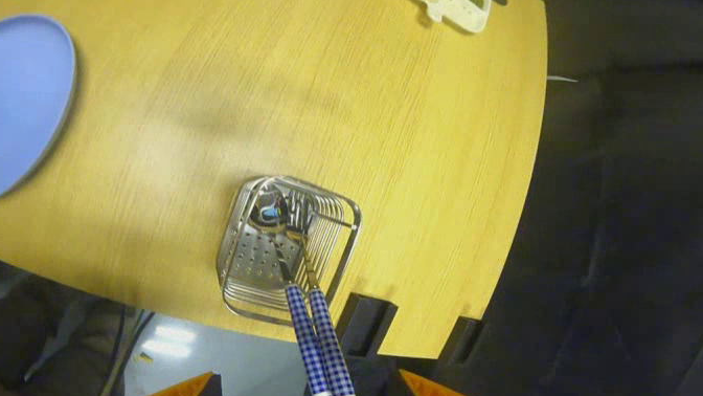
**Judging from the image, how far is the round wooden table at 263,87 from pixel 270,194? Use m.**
0.115

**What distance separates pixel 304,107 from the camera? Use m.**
0.311

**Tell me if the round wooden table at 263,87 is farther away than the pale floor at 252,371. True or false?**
False

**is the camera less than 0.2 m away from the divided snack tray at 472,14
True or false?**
False

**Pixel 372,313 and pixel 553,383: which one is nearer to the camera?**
pixel 372,313

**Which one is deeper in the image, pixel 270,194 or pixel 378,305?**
pixel 378,305

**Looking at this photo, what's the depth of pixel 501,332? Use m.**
0.617

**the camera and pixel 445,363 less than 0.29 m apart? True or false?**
False

